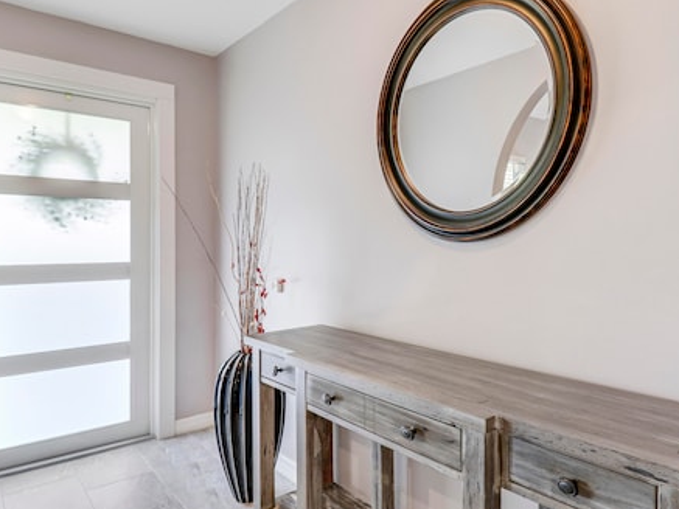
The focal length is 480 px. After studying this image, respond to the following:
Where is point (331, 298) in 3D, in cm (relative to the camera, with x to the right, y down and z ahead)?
(-3, 20, 213)

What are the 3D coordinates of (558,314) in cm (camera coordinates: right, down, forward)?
(61, 17, 128)

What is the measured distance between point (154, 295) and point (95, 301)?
30cm

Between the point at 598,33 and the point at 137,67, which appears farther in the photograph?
the point at 137,67

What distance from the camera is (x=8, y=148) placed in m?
2.55

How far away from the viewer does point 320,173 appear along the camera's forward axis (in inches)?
85.8

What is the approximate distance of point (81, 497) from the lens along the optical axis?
2275mm

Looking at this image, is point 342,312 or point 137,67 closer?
point 342,312

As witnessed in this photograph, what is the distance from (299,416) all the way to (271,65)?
5.98ft

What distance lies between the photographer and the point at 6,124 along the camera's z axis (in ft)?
8.39

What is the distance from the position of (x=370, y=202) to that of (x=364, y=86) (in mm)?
470

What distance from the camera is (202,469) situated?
8.23 ft

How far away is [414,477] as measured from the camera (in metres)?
1.72

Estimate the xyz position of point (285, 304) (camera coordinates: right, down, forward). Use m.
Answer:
(-0.27, 0.26, 2.45)

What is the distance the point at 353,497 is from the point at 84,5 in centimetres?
263

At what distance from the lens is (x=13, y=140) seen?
2.57 metres

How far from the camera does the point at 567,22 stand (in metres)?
1.24

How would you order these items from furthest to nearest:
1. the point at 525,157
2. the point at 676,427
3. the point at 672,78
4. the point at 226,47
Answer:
the point at 226,47
the point at 525,157
the point at 672,78
the point at 676,427

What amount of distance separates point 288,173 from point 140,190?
39.7 inches

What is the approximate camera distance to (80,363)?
272 cm

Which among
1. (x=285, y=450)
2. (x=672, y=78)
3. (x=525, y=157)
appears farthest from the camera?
(x=285, y=450)

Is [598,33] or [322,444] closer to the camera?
[598,33]

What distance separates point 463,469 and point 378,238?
101 cm
